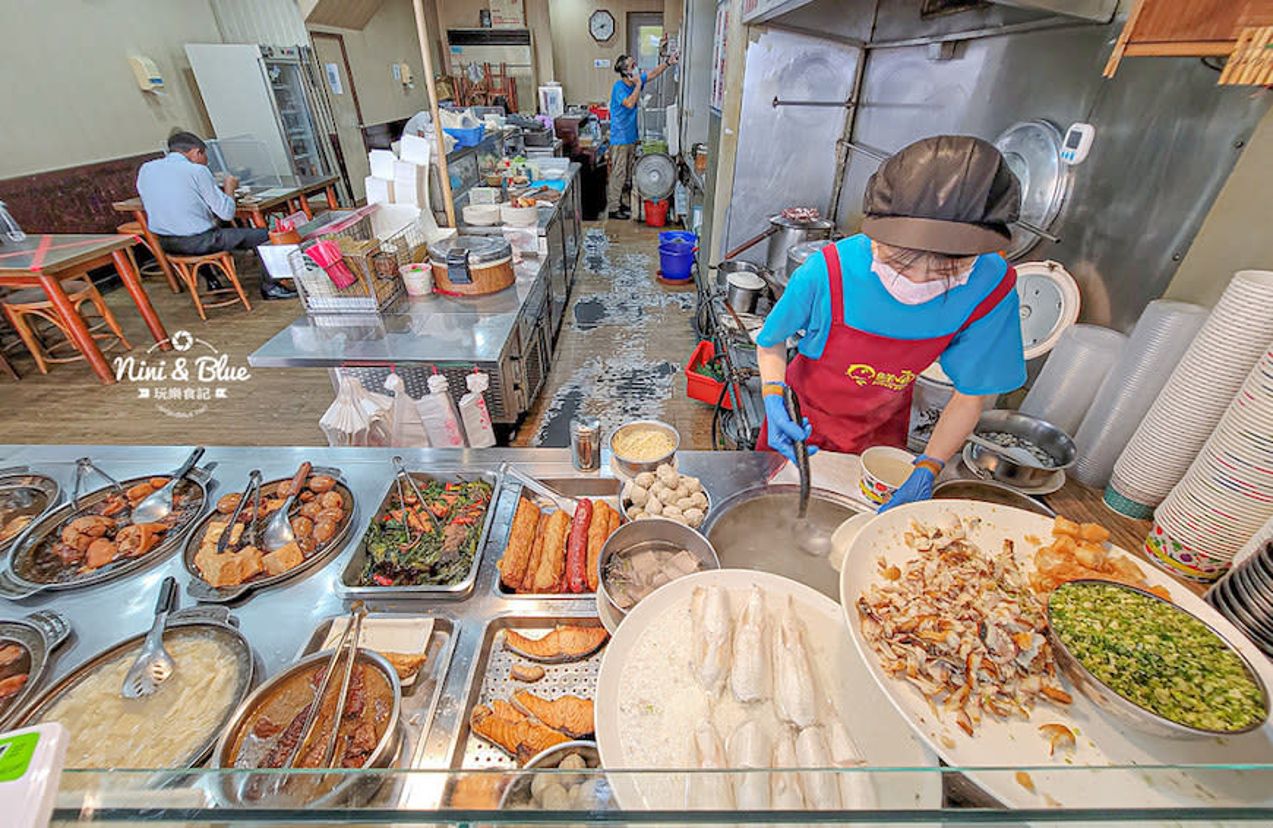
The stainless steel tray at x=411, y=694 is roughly 23cm across.
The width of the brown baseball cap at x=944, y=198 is 21cm.
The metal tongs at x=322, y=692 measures 4cm across.
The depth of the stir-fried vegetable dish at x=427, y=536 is 99cm.
